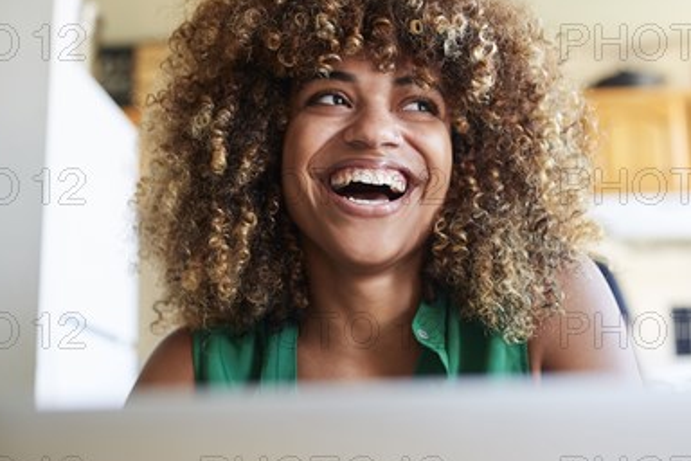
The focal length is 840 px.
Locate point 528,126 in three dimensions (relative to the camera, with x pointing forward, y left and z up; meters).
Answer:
(1.13, -0.25, 0.14)

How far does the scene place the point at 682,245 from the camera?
2.66 meters

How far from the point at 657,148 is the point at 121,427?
8.61ft

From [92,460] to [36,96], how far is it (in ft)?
2.76

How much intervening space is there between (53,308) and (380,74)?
548 mm

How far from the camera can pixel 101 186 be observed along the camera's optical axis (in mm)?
1289

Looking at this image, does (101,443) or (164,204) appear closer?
(101,443)

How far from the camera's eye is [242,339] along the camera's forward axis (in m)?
1.06

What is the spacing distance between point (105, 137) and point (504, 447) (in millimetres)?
1038

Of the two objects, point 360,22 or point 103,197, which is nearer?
point 360,22

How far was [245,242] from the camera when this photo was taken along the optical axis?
1.09 metres

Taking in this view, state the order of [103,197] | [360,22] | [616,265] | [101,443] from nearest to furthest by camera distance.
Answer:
[101,443], [360,22], [103,197], [616,265]

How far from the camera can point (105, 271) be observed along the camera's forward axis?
1277 millimetres

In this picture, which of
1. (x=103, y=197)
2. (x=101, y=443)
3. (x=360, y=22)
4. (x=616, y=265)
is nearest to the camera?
(x=101, y=443)

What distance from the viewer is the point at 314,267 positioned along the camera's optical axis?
1104 mm

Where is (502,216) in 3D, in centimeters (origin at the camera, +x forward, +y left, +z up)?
(111, -21, 2)

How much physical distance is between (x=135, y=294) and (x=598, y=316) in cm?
71

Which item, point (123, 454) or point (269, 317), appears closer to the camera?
point (123, 454)

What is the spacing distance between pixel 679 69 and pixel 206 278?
2190mm

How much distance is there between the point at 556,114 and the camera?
1.15 m

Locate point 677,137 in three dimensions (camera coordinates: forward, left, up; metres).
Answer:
(2.80, -1.12, 0.31)

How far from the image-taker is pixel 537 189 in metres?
1.12

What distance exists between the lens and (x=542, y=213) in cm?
113
